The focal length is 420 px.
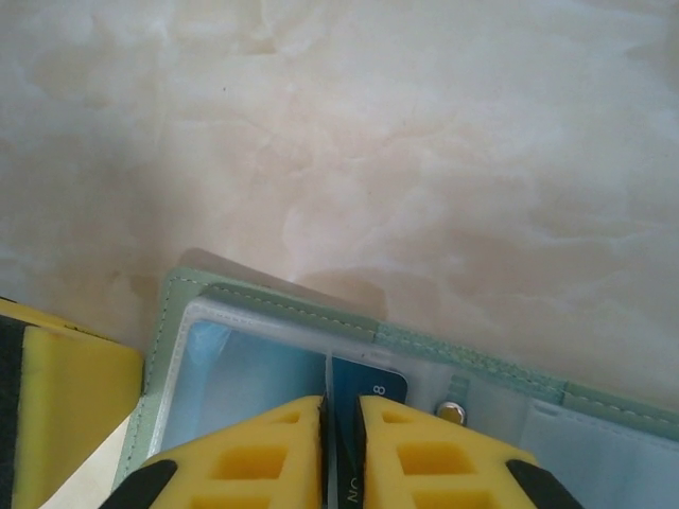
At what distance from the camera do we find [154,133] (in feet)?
0.403

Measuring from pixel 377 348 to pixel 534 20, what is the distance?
87 mm

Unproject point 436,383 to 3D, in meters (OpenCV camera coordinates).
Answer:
(0.023, 0.029, 0.097)

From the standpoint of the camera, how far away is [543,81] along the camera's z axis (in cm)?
9.8

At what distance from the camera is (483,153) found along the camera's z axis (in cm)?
10.1

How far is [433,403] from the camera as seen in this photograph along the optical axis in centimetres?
9.6

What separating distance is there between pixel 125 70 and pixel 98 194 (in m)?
0.039

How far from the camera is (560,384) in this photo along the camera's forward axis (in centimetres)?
9.4

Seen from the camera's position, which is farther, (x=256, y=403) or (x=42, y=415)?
(x=256, y=403)

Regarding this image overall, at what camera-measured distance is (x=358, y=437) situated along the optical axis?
83mm

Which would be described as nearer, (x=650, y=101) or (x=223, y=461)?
(x=223, y=461)

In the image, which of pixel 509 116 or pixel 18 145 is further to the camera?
pixel 18 145

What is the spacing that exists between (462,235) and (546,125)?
0.032m

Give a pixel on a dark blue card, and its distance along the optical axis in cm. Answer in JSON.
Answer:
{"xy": [371, 380], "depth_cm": 9.7}

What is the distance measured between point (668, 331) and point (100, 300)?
14.8 cm

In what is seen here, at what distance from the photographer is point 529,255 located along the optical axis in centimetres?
9.7

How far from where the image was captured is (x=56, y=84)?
5.21 inches

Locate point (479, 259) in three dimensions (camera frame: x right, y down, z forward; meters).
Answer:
(0.033, 0.000, 0.100)
